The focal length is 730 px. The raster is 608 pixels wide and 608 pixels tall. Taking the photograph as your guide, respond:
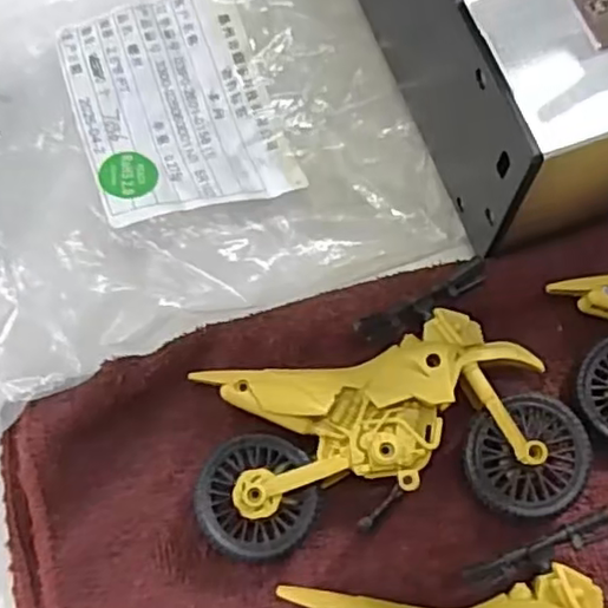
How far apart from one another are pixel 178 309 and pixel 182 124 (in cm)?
7.9

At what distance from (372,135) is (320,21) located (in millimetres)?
52

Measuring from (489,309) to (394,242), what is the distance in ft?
0.13

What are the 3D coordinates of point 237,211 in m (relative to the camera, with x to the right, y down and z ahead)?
(-0.022, -0.031, 0.249)

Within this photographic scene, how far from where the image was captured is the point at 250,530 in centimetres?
22.2

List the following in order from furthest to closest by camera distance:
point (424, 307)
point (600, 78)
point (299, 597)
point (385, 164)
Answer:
point (385, 164) > point (424, 307) > point (299, 597) > point (600, 78)

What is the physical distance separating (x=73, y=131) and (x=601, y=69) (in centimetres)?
17.9

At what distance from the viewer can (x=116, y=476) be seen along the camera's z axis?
0.23 m

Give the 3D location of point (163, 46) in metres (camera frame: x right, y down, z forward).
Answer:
(-0.053, -0.098, 0.282)

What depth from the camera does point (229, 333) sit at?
0.802 ft

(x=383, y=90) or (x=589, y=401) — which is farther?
(x=383, y=90)

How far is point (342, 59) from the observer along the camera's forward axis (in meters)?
0.28

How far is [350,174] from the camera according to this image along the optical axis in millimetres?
267

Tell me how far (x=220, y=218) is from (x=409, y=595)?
135 mm

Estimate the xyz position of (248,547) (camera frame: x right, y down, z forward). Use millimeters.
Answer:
(-16, 73, 219)

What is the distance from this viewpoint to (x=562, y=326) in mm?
244

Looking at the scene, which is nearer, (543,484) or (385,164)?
(543,484)

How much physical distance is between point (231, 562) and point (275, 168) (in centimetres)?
13.6

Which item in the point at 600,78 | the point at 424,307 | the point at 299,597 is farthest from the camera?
the point at 424,307

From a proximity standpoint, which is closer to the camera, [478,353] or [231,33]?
[478,353]

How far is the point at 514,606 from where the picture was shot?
0.667 ft

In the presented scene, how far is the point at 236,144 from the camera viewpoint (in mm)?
271

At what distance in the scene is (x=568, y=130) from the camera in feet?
0.60
